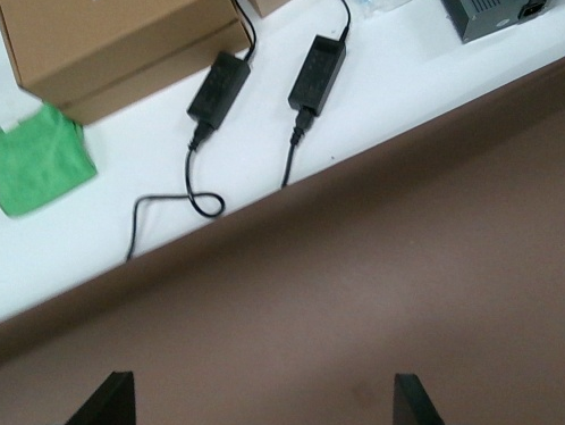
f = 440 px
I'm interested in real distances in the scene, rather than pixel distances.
Based on this photo, what's the distance between the point at <180, 350> and the point at <0, 169>?
391 mm
How far away from the viewer does the point at <187, 189> sit?
613 mm
Determine the distance from the point at <187, 189> to the point at <394, 200>.
280 mm
